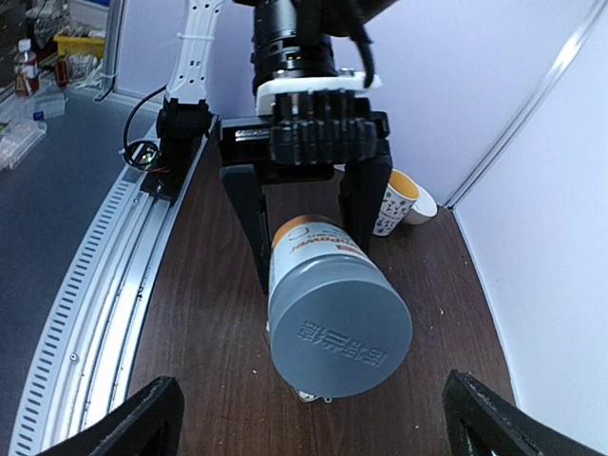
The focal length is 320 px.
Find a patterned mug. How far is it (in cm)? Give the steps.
Pixel: (402, 194)
Opposite edges: (389, 234), (407, 177)
Size in pixels = √((407 - 389)² + (234 - 177)²) = 60 px
Actual size ≈ 12.5 cm
Depth = focal length · actual size / size in pixels = 320 · 12.5 / 60 = 66.7 cm
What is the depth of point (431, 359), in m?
0.511
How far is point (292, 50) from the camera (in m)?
0.182
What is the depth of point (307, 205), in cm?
65.1
